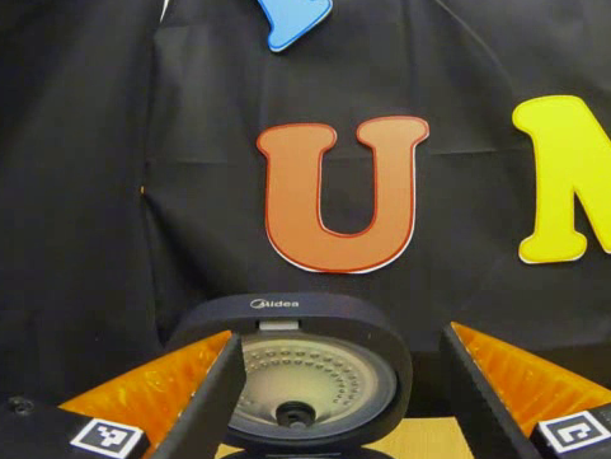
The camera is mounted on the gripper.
<question>How much more depth does the spot at pixel column 297, row 47 have than the spot at pixel column 435, row 115? No need to be exact.</question>
<answer>0.12 metres</answer>
<question>How much more depth does the spot at pixel column 27, row 159 have than the spot at pixel column 544, row 318? No need to be exact.</question>
<answer>0.09 metres</answer>
<question>How much more depth does the spot at pixel column 23, row 168 have than the spot at pixel column 309, row 452? No need to be exact.</question>
<answer>0.25 metres</answer>
<question>does the camera sit more than 0.25 metres from the spot at pixel column 475, row 204</question>
<answer>yes</answer>
<question>Please estimate how far the spot at pixel column 27, row 159 lies from the spot at pixel column 475, row 204. No need to be exact.</question>
<answer>0.81 metres</answer>
